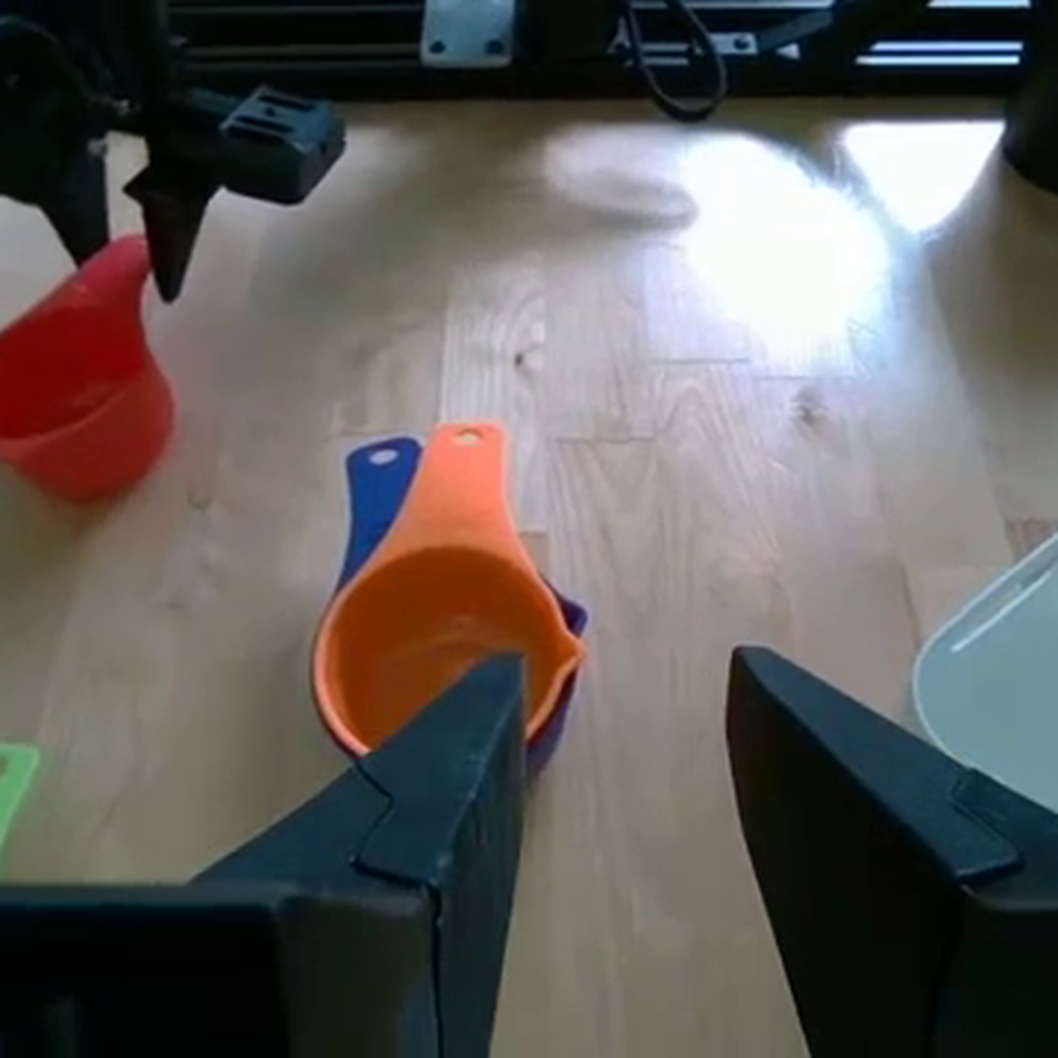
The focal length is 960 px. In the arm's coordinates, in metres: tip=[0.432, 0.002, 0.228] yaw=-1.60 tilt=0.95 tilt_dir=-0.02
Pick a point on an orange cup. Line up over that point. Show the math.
Orange cup: pixel (442, 648)
Spot straight below the gripper: (592, 1010)
Gap right in the image ≈ -0.049 m
Gap up in the image ≈ 0.104 m
Image right, in the arm's axes = (cos(yaw), sin(yaw)) = (cos(-1.60), sin(-1.60)) = (-0.029, -1.000)
Image up, in the arm's axes = (-sin(yaw), cos(yaw)) = (1.000, -0.029)
Move = gap right * image right + gap up * image up = -0.049 * (-0.029, -1.000) + 0.104 * (1.000, -0.029) = (0.105, 0.046) m
New position = tip + move = (0.432, 0.002) + (0.105, 0.046) = (0.537, 0.048) m
Length of the move = sqrt(0.105^2 + 0.046^2) = 0.115 m
Lined up to begin with (within 0.02 m)? 0.115 >= 0.02, so no
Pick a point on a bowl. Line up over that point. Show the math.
Bowl: pixel (69, 398)
Spot straight below the gripper: (592, 1010)
Gap right in the image ≈ -0.214 m
Gap up in the image ≈ 0.226 m
Image right, in the arm's axes = (cos(yaw), sin(yaw)) = (cos(-1.60), sin(-1.60)) = (-0.029, -1.000)
Image up, in the arm's axes = (-sin(yaw), cos(yaw)) = (1.000, -0.029)
Move = gap right * image right + gap up * image up = -0.214 * (-0.029, -1.000) + 0.226 * (1.000, -0.029) = (0.232, 0.207) m
New position = tip + move = (0.432, 0.002) + (0.232, 0.207) = (0.664, 0.209) m
Length of the move = sqrt(0.232^2 + 0.207^2) = 0.311 m
Lined up to begin with (within 0.02 m)? 0.311 >= 0.02, so no
